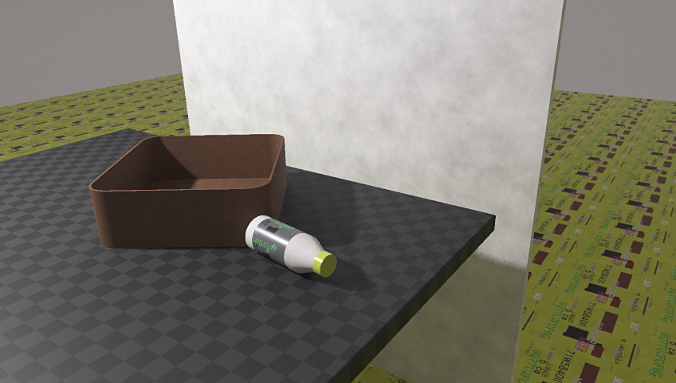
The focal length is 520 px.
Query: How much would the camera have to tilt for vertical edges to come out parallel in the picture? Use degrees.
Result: 22°
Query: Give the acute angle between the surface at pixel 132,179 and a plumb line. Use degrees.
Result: 0°
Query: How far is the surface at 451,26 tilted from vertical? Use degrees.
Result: 0°
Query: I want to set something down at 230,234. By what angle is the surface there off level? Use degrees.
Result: 90°
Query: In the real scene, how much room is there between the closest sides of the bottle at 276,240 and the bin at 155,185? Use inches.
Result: 0.3 inches
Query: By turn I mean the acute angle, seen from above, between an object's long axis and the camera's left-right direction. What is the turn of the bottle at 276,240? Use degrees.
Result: 44°
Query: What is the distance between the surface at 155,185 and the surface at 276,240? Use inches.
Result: 15.9 inches
